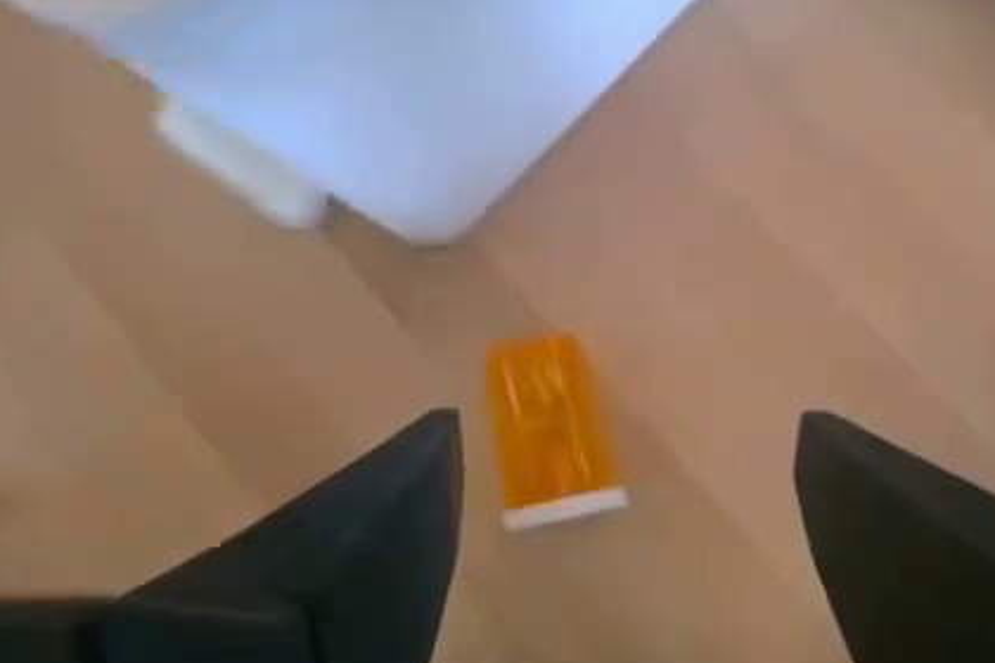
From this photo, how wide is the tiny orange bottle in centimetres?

4.3

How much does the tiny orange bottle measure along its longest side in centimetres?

7.3

